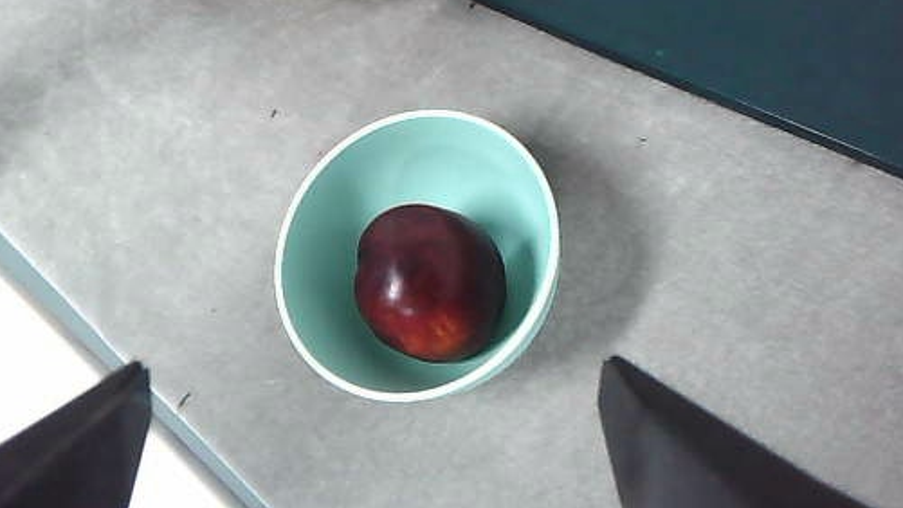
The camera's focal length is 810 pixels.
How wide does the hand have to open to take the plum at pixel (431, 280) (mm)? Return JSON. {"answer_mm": 61}
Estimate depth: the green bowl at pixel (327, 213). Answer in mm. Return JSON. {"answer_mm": 360}
